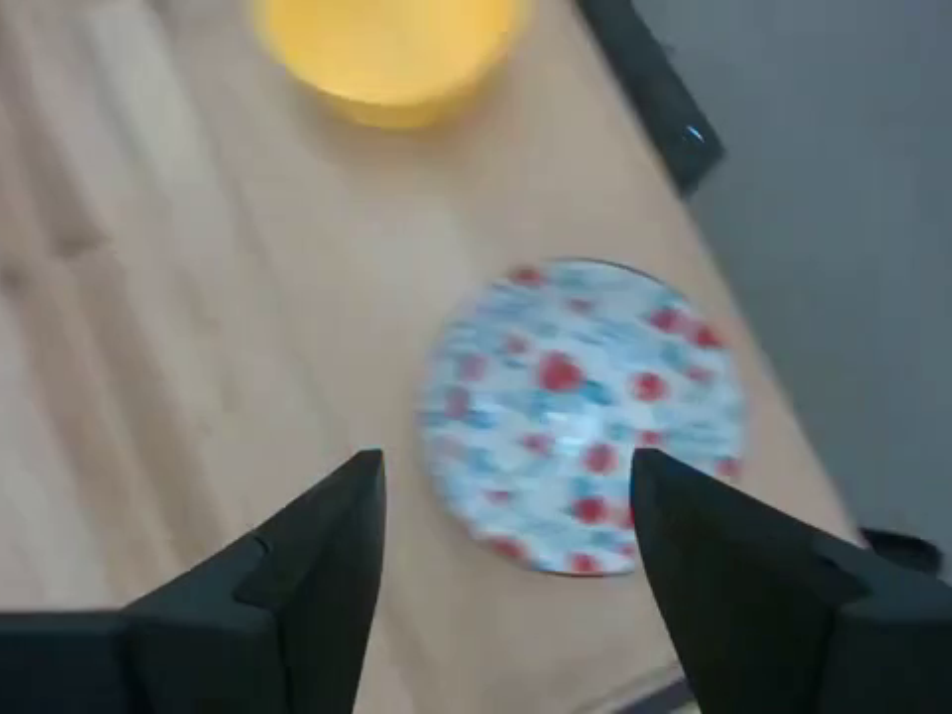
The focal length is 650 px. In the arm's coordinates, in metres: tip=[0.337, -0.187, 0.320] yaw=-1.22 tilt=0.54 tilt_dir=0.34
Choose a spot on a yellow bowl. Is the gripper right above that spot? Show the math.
Yellow bowl: pixel (397, 58)
Going straight down, the gripper lands at: (457, 479)
Offset right in the image ≈ -0.033 m
Offset up in the image ≈ 0.192 m
Image right, in the arm's axes = (cos(yaw), sin(yaw)) = (cos(-1.22), sin(-1.22)) = (0.344, -0.939)
Image up, in the arm's axes = (-sin(yaw), cos(yaw)) = (0.939, 0.344)
Move = offset right × image right + offset up × image up = -0.033 × (0.344, -0.939) + 0.192 × (0.939, 0.344) = (0.169, 0.097) m
Target = tip + move = (0.337, -0.187) + (0.169, 0.097) = (0.506, -0.090) m
Distance to move = √(0.169² + 0.097²) = 0.195 m
Lined up (within 0.02 m)? 0.195 ≥ 0.02, so no
